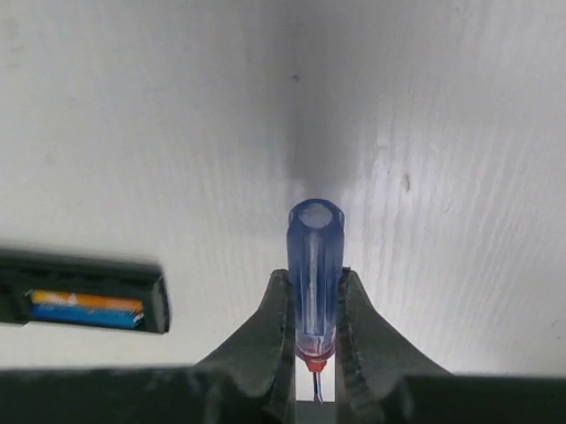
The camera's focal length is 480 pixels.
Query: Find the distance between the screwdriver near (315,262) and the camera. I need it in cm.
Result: Estimated at 12.6 centimeters.
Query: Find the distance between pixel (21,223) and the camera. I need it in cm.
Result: Estimated at 18.5 centimeters.
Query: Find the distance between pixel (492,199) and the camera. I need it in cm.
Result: Estimated at 15.4 centimeters.
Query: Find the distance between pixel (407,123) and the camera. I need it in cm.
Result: Estimated at 13.7 centimeters.
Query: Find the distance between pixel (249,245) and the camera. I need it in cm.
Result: Estimated at 18.2 centimeters.
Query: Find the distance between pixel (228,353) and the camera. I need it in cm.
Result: Estimated at 8.2 centimeters.
